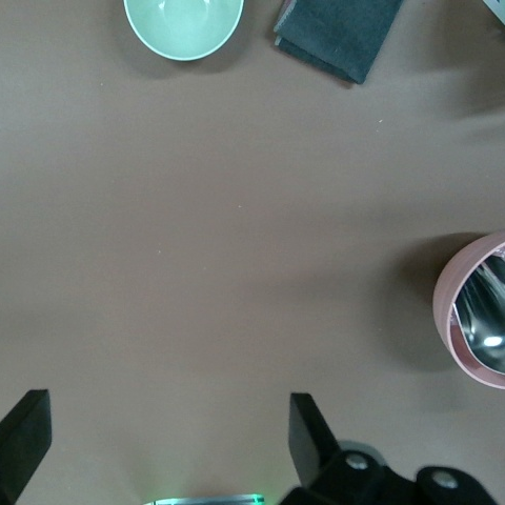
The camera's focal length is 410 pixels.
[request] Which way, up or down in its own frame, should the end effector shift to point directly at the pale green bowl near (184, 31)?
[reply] Up
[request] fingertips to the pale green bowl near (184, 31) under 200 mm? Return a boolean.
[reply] False
